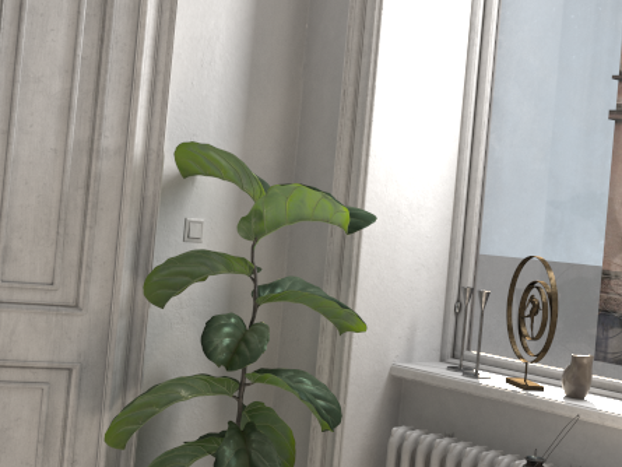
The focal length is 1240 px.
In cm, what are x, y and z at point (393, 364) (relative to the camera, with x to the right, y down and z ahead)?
(29, 45, 433)

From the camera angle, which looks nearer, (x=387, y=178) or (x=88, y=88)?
(x=88, y=88)

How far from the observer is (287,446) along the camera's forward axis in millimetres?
4050

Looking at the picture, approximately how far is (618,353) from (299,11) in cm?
160

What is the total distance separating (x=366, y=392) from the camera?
14.0 feet

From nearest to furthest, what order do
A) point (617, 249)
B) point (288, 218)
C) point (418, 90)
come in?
point (288, 218), point (617, 249), point (418, 90)

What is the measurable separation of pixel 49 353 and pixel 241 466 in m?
0.72

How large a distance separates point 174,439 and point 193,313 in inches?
16.6

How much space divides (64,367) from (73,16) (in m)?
1.11

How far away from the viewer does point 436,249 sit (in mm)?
4442

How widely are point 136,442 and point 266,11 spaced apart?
152 centimetres

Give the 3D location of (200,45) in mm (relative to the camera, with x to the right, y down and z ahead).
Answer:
(-368, -626, 4100)

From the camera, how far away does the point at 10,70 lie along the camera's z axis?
383 centimetres

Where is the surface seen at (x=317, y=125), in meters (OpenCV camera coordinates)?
(0.02, -0.38, 4.35)

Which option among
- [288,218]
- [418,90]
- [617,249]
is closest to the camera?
[288,218]

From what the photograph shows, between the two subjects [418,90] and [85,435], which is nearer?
[85,435]

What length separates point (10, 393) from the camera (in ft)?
12.8

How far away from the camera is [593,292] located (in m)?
4.10

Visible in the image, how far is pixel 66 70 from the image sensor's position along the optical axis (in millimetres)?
3889

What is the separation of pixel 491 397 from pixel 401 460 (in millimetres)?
371

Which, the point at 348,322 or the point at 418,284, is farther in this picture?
the point at 418,284

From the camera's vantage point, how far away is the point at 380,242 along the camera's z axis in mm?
4243

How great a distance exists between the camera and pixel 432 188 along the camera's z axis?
440 centimetres
